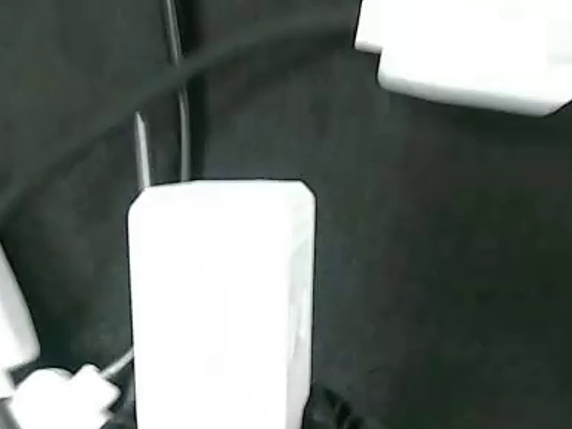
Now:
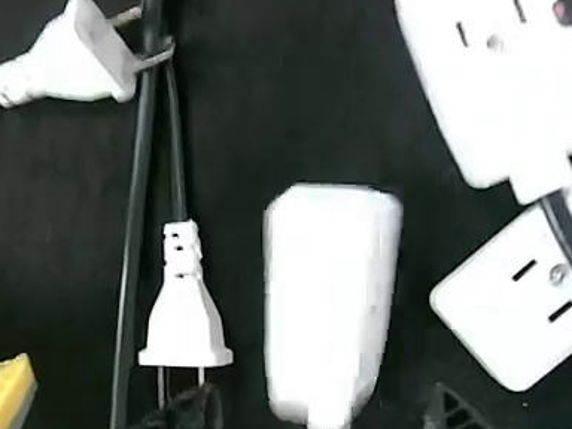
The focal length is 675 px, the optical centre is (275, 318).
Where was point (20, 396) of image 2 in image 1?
out of view
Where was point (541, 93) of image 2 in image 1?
out of view
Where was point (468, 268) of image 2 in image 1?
out of view
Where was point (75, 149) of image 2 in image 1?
out of view
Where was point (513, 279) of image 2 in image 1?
out of view
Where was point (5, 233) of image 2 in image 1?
out of view
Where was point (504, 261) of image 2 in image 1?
out of view
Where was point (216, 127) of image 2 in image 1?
out of view
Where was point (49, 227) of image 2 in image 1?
out of view
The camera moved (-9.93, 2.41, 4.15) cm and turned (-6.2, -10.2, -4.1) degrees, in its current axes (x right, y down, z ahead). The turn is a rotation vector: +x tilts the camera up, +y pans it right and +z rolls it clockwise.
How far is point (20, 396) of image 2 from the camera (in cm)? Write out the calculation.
Same point in image 1: out of view, so can't triangulate
Depth by eye ≈ 16.1 cm
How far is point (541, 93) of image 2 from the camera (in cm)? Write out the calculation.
Same point in image 1: out of view, so can't triangulate
Depth by eye ≈ 14.0 cm
